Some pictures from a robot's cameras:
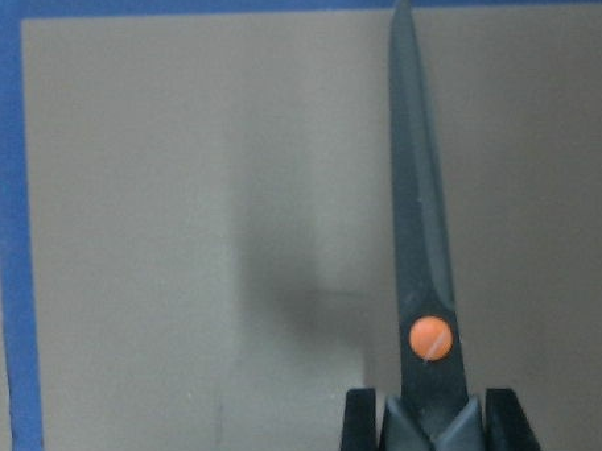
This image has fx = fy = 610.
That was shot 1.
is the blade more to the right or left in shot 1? right
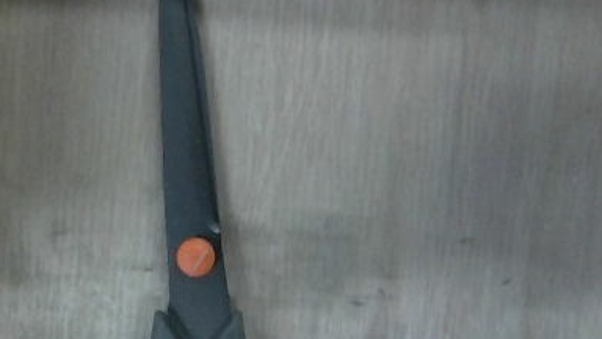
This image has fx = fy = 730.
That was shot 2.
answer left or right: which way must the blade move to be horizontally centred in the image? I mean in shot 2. right
